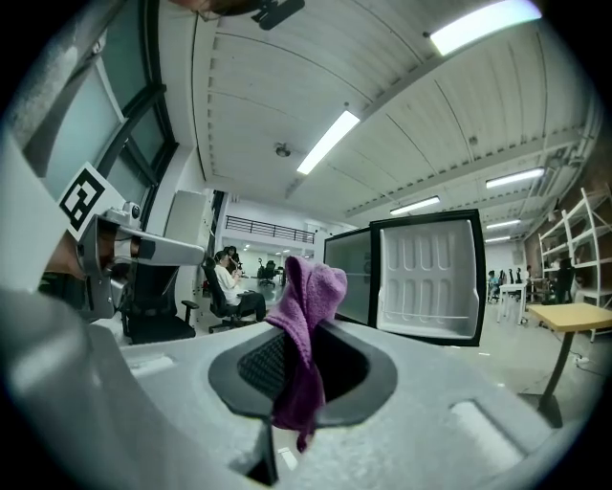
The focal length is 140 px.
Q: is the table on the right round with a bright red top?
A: no, its top is yellowish and straight-edged
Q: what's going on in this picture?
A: a gripper is holding a purple cloth in a big indoor room with an open white-lined door, office chairs, shelves and some people in the background.
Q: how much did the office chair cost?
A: can't tell from the photo
Q: How far away from the viewer does the open door at (x=426, y=280) sit? Measure in m. Return JSON.
A: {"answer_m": 0.4}
